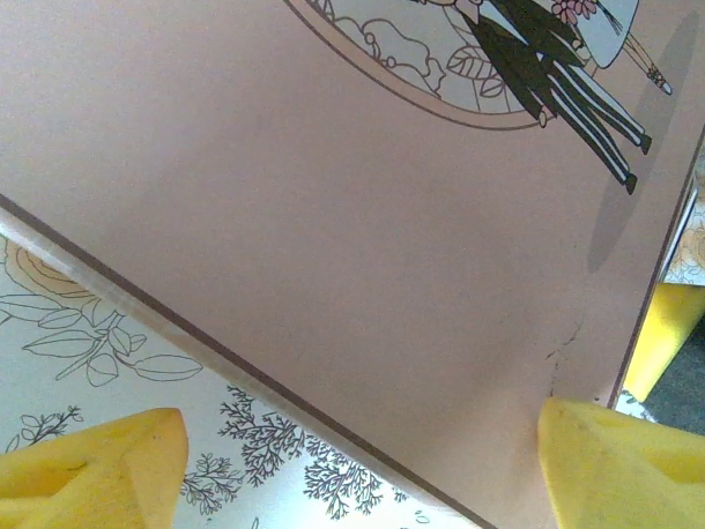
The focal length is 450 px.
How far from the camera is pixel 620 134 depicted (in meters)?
0.120

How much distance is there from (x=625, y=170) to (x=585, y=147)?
15 mm

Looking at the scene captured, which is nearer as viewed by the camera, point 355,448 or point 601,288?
point 355,448

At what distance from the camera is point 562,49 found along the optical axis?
0.115m

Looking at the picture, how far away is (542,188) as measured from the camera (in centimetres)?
10.7

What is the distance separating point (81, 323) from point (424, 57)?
0.123 m

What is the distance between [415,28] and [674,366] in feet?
0.349

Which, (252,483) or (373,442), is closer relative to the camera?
(373,442)

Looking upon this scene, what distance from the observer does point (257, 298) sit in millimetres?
80

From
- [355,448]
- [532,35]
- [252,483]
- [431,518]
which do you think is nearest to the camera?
[355,448]

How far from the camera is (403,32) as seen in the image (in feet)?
0.318

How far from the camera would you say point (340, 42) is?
0.091 metres

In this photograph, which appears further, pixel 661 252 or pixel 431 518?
pixel 431 518

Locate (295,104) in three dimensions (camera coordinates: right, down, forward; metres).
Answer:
(-0.011, -0.031, 0.086)

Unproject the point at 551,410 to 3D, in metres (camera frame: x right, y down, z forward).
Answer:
(0.039, 0.029, 0.088)

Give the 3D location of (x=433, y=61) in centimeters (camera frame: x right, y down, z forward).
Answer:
(1.8, -4.5, 9.9)

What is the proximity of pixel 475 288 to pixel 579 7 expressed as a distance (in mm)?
85

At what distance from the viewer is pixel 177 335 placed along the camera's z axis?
7.5 cm

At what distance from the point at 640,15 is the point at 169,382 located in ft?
0.596

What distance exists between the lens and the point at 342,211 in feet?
0.288

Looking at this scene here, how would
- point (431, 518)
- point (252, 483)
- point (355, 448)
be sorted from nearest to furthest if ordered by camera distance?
1. point (355, 448)
2. point (252, 483)
3. point (431, 518)

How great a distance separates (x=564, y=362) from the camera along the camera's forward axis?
0.344ft
